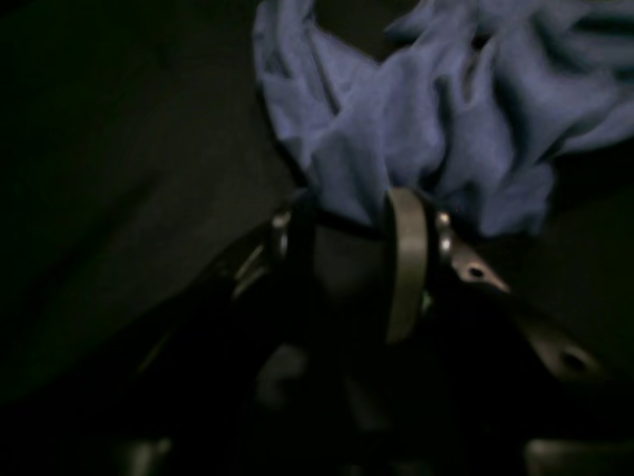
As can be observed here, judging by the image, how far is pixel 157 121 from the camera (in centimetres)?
27.6

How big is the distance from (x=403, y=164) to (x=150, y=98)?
0.200m

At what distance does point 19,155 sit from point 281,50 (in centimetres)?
19.5

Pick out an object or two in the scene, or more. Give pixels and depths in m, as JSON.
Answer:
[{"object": "t-shirt", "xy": [456, 113], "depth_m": 0.201}]

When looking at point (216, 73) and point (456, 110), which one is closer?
point (456, 110)

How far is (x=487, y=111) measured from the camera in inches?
7.85

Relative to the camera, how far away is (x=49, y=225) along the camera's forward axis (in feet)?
0.801

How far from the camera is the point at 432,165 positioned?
0.212 m

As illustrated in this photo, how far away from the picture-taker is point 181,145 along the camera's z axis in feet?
0.872

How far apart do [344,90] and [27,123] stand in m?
0.227

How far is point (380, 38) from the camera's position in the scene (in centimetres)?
30.1

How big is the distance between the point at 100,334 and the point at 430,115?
0.754 feet

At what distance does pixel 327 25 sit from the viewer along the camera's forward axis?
0.311m

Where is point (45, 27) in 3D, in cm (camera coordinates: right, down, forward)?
(-22.1, -17.3, 32.0)

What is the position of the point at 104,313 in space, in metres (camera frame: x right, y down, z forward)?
(-0.120, 0.043, 0.219)

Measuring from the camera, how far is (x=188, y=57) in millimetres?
303

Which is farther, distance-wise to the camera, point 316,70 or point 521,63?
point 316,70
